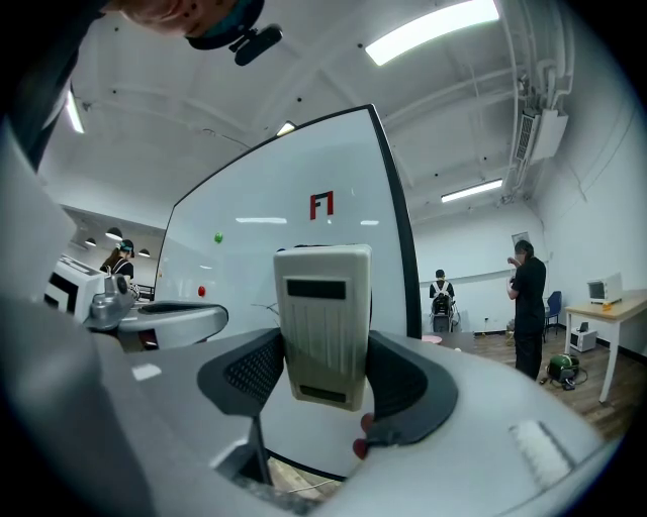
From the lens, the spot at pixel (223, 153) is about 235 cm away.
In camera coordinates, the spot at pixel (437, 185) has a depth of 257 cm.
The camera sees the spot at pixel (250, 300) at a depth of 29 cm.
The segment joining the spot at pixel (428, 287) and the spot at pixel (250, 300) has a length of 438 cm.
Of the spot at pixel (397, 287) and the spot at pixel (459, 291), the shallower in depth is the spot at pixel (397, 287).
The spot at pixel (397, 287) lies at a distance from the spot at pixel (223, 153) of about 363 cm.
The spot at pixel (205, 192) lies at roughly 51 cm from the camera.
